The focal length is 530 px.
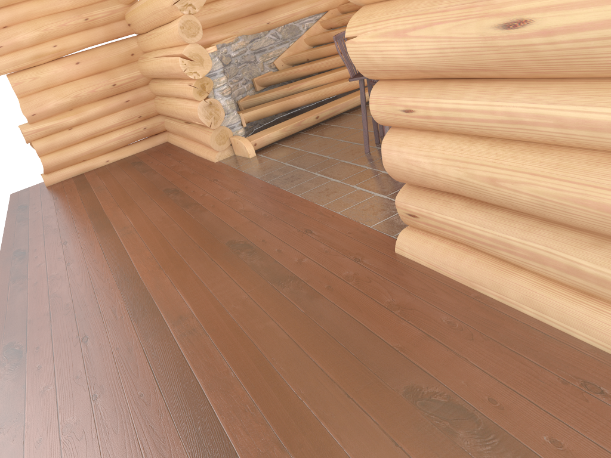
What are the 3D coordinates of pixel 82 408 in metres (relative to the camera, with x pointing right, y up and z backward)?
(-1.31, -1.06, -3.12)

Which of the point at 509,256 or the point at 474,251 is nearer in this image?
the point at 509,256

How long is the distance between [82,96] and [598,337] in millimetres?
9179

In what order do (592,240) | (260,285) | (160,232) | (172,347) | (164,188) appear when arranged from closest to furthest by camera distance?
(592,240) → (172,347) → (260,285) → (160,232) → (164,188)

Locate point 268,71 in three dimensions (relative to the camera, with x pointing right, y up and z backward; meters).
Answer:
(-0.63, 2.69, -9.05)

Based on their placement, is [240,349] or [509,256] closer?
[509,256]

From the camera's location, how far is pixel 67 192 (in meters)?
8.62

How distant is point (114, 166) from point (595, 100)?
28.7 ft

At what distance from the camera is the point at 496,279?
116 inches

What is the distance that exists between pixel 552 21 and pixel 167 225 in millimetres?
4506

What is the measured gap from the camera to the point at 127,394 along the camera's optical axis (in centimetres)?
312

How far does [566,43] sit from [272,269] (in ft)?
8.59

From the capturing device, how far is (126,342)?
3686mm

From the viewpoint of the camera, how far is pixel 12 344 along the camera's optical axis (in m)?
4.15

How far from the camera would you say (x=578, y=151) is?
7.49 ft

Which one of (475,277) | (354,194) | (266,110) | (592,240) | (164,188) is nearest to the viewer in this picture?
(592,240)

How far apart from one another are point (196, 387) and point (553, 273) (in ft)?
6.57

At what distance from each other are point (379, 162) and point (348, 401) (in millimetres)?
3478

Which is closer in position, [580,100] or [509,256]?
[580,100]

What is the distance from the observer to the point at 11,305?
491cm

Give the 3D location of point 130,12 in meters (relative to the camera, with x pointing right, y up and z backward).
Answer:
(-2.88, 3.58, -8.73)

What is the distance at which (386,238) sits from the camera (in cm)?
399

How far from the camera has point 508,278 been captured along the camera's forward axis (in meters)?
2.88
